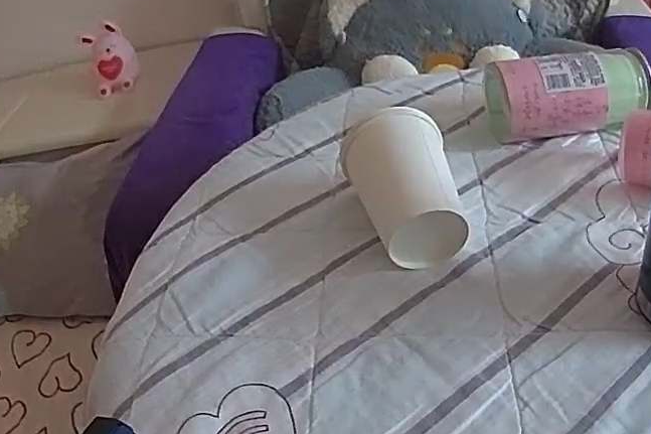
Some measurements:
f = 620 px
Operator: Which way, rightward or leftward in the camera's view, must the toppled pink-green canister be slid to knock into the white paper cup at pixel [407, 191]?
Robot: leftward
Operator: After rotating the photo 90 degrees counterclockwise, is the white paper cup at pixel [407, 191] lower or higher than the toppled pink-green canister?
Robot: lower
